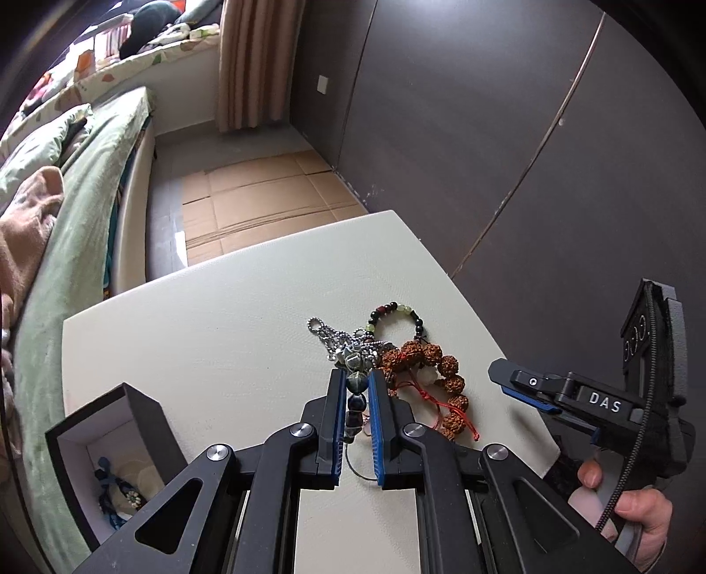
1. what is distance of the open black box near (146,424) to the camera
(in centimeters) Answer in JSON.
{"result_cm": 12.1}
2. What's the distance between the point at (261,113) and the open black box near (146,424), in centimeters? Answer in JSON.
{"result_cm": 159.2}
3. how far the point at (192,274) from the point at (188,127)
(in centimeters) Answer in JSON.
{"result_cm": 150.4}
4. From the camera's point of view, is the point at (188,127) more than 190cm away? Answer in JSON.
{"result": false}
5. Compare the depth of the point at (262,155) and the point at (192,274); which is closer to the camera? Answer in JSON.
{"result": "point at (192,274)"}
